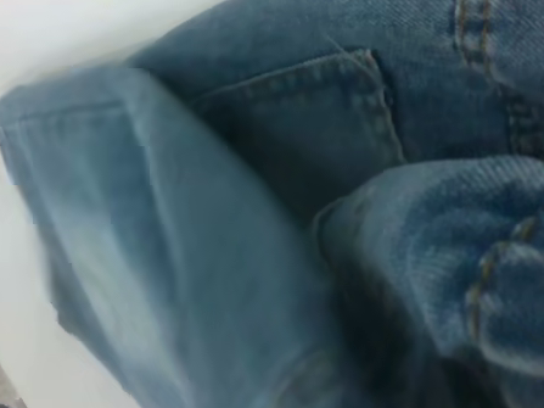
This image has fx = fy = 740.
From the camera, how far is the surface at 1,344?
around 885 mm
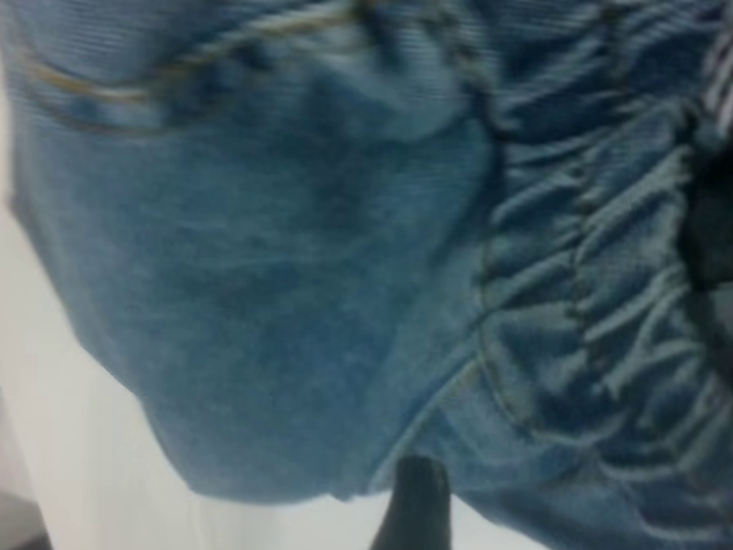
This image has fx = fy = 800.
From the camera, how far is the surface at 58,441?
around 738 mm
